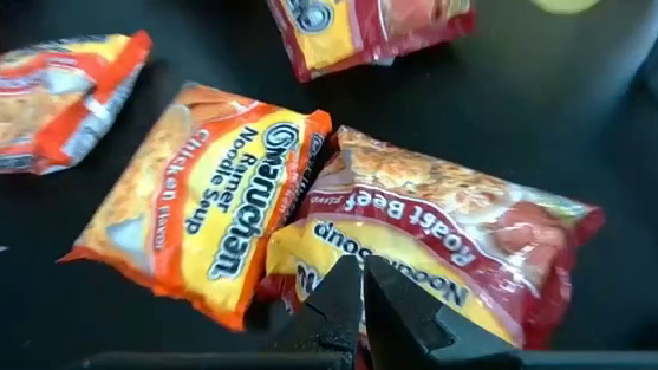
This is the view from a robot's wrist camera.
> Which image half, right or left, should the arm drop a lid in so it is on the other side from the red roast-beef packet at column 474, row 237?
left
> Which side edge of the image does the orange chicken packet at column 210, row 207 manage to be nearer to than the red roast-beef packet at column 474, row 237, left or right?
left
